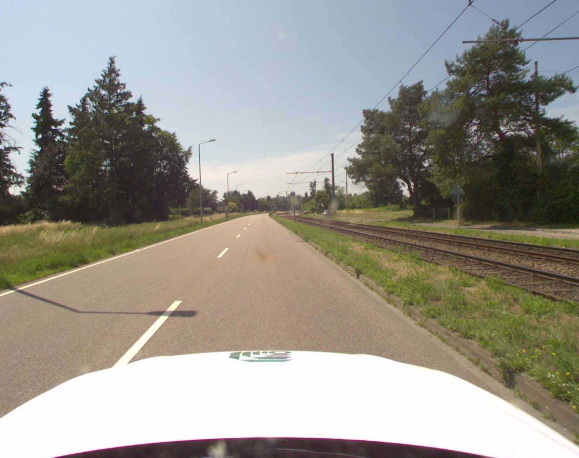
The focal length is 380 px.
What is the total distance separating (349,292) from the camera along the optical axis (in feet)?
22.7

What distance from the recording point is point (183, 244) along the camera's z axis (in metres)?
16.7

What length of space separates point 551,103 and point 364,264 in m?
27.5

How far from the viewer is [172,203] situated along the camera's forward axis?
67.1 m

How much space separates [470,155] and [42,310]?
29.1 metres

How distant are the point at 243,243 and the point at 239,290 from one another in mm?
9976

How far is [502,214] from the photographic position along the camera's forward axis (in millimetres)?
32623

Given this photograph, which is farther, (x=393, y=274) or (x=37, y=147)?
(x=37, y=147)

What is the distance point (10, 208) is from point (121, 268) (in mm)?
55549

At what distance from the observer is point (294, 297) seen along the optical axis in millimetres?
6489

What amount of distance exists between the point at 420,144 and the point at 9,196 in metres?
51.3

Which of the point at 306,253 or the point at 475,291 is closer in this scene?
the point at 475,291

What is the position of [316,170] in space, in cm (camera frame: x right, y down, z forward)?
(401, -920, 6075)

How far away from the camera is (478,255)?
12.9m

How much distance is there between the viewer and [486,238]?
17.7 metres

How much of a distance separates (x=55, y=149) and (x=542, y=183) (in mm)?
58331

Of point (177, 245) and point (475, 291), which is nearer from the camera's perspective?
point (475, 291)

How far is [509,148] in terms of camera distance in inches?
1160

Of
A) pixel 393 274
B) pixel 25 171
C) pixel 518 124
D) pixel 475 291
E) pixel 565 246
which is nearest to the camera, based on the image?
pixel 475 291

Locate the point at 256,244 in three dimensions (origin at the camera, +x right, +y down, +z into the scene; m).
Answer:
(-1.52, 0.64, 16.23)

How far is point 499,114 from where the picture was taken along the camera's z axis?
89.9 feet

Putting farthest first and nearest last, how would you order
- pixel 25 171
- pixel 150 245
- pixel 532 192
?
pixel 25 171
pixel 532 192
pixel 150 245

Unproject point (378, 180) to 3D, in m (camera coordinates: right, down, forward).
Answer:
(11.63, -6.49, 52.16)
